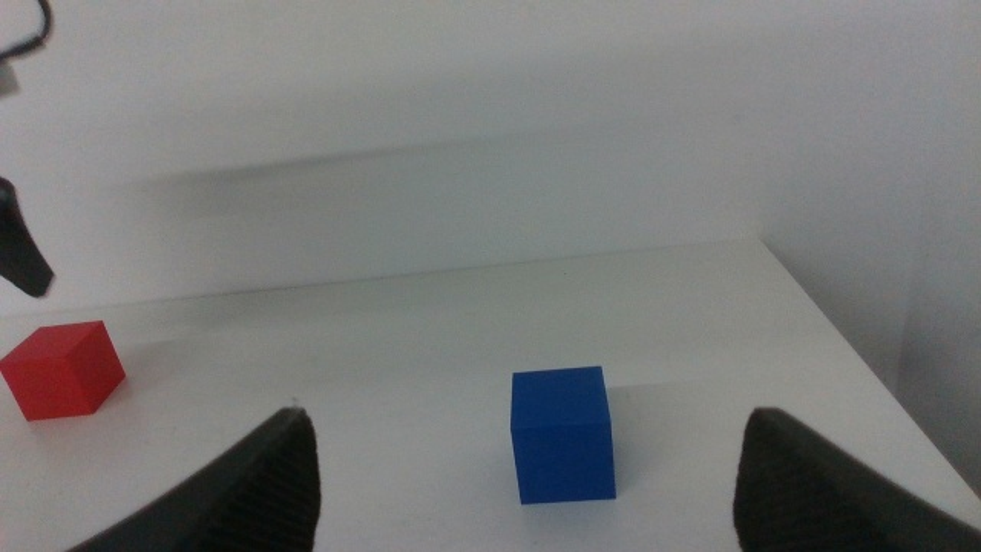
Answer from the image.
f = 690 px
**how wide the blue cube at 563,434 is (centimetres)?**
4.8cm.

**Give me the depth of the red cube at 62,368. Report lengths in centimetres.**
48.8cm.

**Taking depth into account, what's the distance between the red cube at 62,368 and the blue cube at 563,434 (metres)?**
0.367m.

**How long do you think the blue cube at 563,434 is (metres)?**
0.067m.

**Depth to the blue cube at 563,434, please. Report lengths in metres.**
0.339m.

